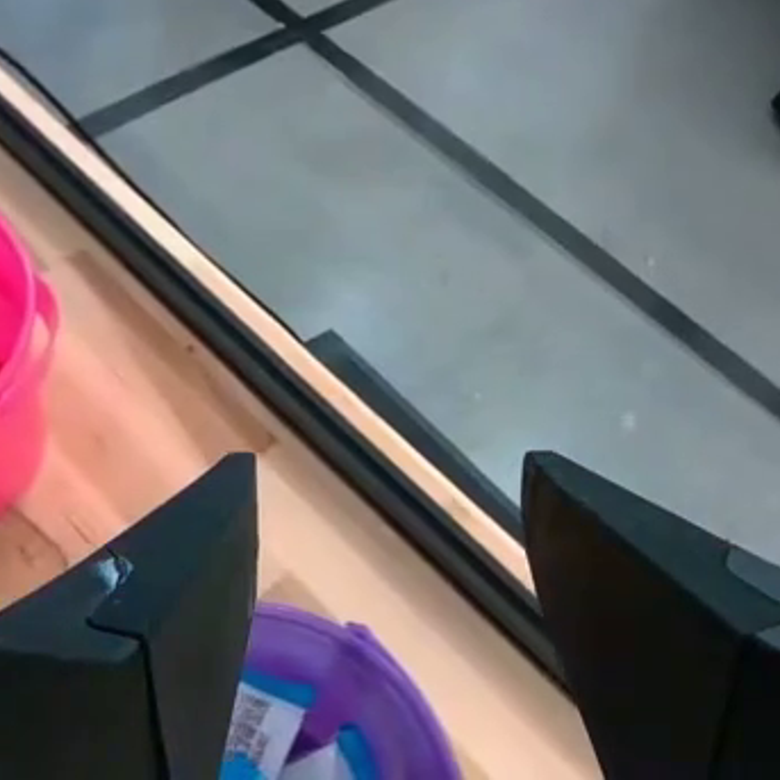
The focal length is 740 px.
To reach the purple cup at pixel (305, 651), the hand has to go left.
In tool coordinates, the vertical delta from the gripper's pointing axis to the purple cup at pixel (305, 651) is 127 mm down.
Only counting the approach direction, the purple cup at pixel (305, 651) is forward of the fingertip plane by 110 mm.
